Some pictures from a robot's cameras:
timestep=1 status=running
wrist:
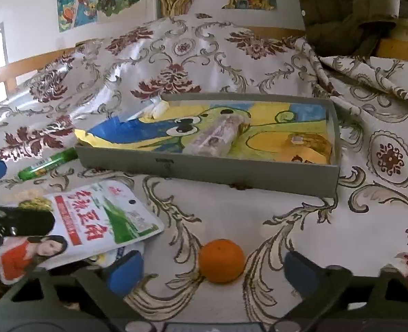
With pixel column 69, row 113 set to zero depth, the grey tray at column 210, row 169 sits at -24 cm.
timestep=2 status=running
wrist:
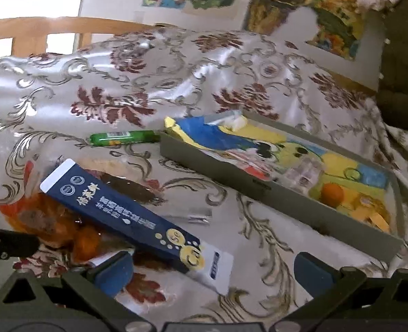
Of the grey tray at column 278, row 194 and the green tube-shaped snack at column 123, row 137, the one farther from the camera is the green tube-shaped snack.
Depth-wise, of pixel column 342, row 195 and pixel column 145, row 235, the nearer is pixel column 145, row 235.
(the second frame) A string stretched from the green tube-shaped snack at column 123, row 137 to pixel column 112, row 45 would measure 48 cm.
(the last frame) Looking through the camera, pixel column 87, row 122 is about 36 cm away.
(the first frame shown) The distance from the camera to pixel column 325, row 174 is 22 cm.
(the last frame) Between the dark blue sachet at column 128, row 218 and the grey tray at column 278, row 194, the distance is 17 cm.
